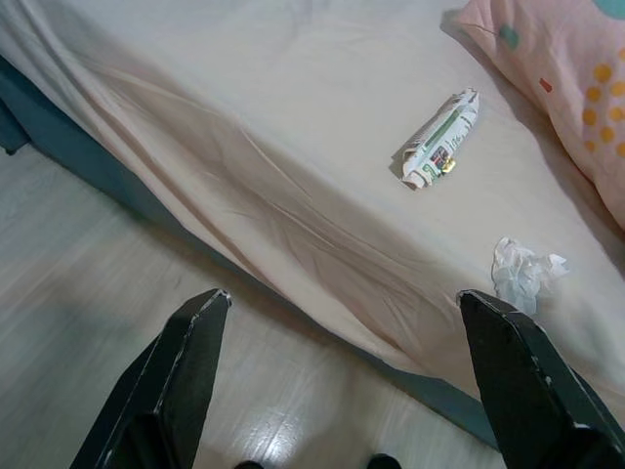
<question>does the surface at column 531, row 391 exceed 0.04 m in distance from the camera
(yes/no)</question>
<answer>Yes.</answer>
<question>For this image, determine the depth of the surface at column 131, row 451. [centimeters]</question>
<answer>6.6 cm.</answer>
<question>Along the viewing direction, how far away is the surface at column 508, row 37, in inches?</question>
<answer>17.5 in.</answer>
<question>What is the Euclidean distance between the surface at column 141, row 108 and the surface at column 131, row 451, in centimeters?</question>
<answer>39.9 cm.</answer>
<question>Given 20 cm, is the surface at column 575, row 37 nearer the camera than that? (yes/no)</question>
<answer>No.</answer>
